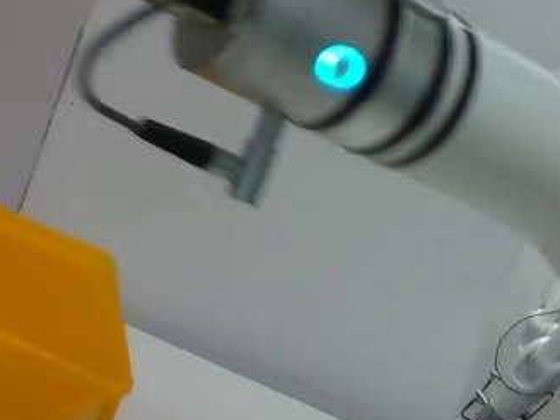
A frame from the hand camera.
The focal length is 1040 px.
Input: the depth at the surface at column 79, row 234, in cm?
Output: 87.7
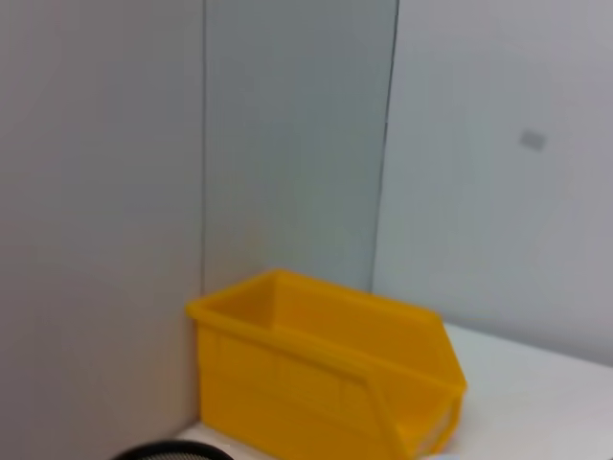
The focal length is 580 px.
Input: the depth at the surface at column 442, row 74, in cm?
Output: 79.1
